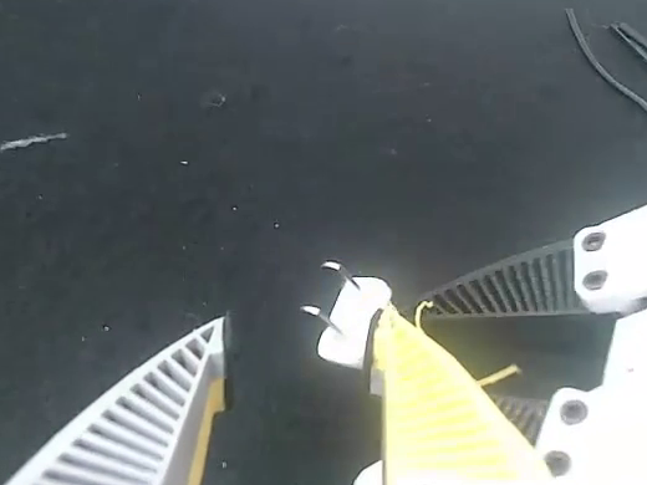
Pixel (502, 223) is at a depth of 30.6 centimetres.
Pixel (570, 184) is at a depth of 33.2 centimetres.
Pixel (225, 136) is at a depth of 31.4 centimetres.
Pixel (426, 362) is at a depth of 10.4 centimetres.
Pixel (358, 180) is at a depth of 30.9 centimetres.
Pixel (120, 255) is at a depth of 25.7 centimetres.
